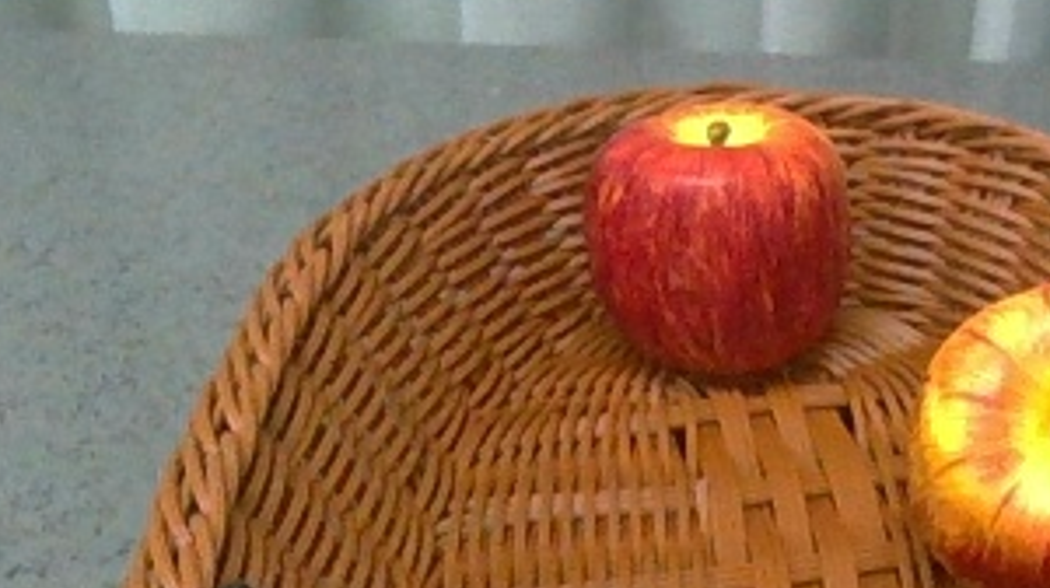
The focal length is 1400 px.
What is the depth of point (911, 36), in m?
0.678
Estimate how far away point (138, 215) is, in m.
0.492
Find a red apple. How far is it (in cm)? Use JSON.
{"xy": [719, 197], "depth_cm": 33.8}
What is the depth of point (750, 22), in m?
0.674
